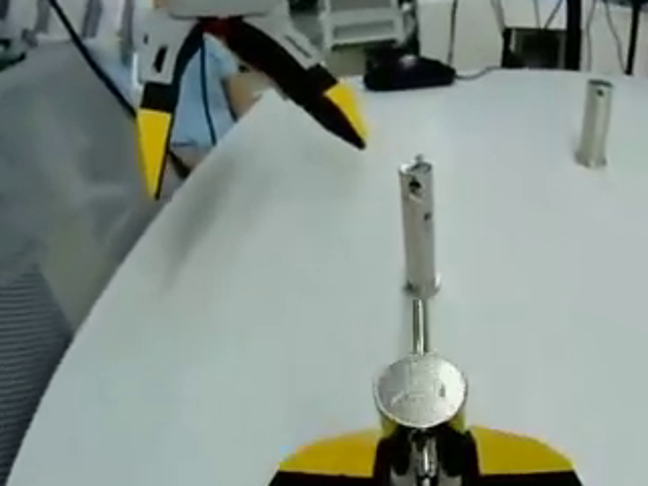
- Along the viewing direction, how far away is point [118, 142]?
- The depth is 312 mm.
- What's the camera depth reading for point [335, 130]?
- It's 293 mm away.
- Point [229, 41] or point [270, 254]: which one is farther away from the camera?
- Point [229, 41], I'd say.
- Distance of point [229, 41] relative to point [335, 130]?
- About 104 mm, straight-line.
- What distance separates point [521, 235] from point [270, 254]?
- roughly 142 mm
- In this picture, how far from the camera is point [241, 144]?
- 400 mm, roughly.
- Find the depth of point [624, 43].
- Point [624, 43] sits about 1418 mm away.
- quick q: point [521, 235] under 100 mm from the cam?
- no
